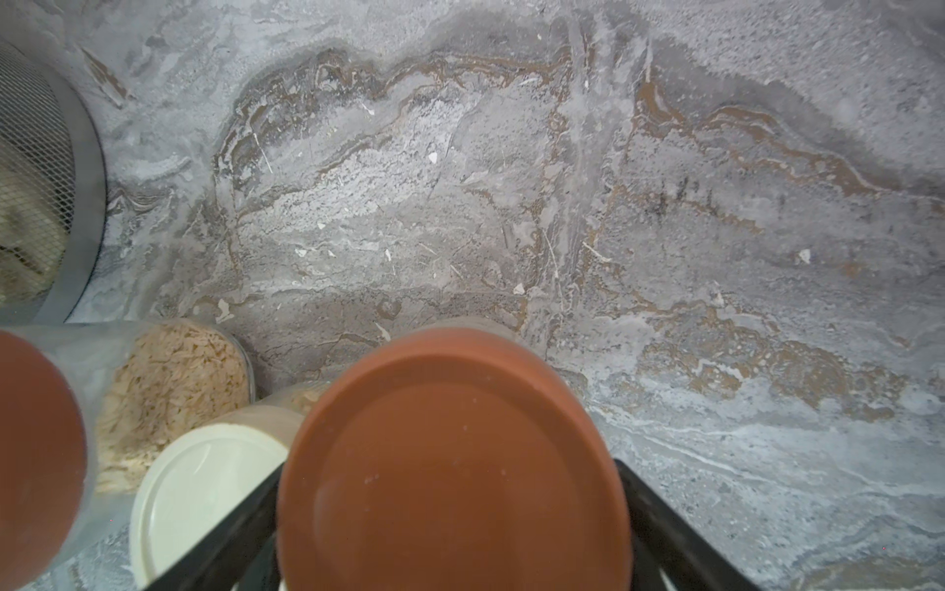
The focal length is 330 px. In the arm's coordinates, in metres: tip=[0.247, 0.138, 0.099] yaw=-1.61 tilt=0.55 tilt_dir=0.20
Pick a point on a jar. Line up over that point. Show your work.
Jar: at (152, 378)
Where the gripper would land: (478, 400)
Gap right in the picture: about -0.141 m
Gap up in the picture: about 0.017 m
Picture right, in the arm's axes = (cos(yaw), sin(yaw)) = (cos(-1.61), sin(-1.61)) = (-0.039, -0.999)
Picture up, in the arm's axes = (-sin(yaw), cos(yaw)) = (0.999, -0.039)
Move = gap right * picture right + gap up * picture up = -0.141 * (-0.039, -0.999) + 0.017 * (0.999, -0.039) = (0.022, 0.140) m
Target = tip + move = (0.247, 0.138) + (0.022, 0.140) = (0.269, 0.278) m
Length of the move = sqrt(0.022^2 + 0.140^2) = 0.142 m
Lined up before the move (within 0.02 m)? 0.142 >= 0.02, so no
